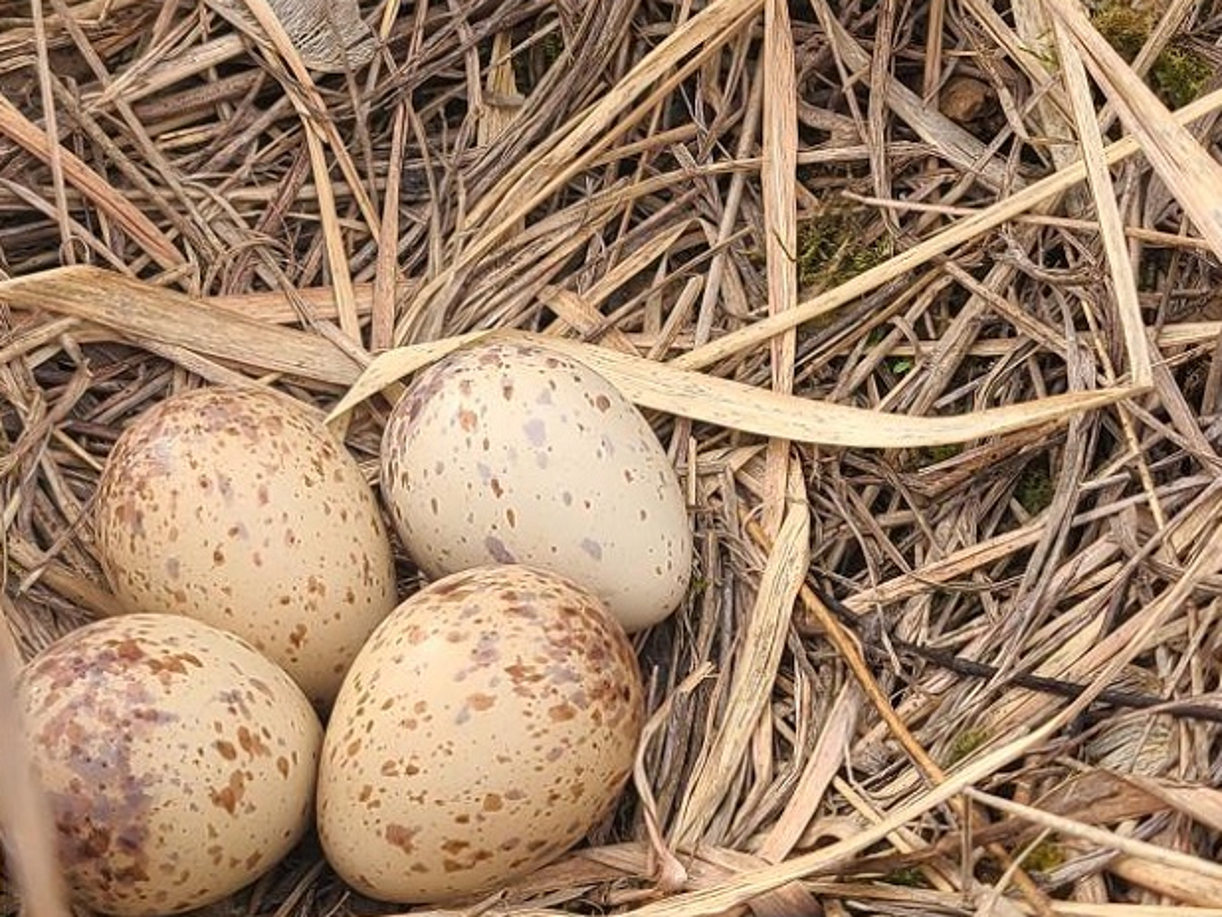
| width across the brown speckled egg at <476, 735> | 33 millimeters |
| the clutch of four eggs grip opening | 81 millimeters |
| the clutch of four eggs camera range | 326 millimeters |
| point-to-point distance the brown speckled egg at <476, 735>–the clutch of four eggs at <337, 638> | 34 millimeters |
